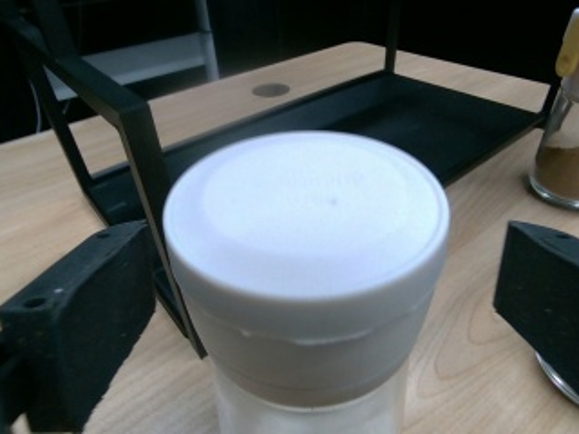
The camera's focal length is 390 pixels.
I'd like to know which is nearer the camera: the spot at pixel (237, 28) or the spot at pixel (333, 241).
The spot at pixel (333, 241).
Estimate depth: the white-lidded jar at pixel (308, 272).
2.5 in.
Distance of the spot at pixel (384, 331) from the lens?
2.6 in.
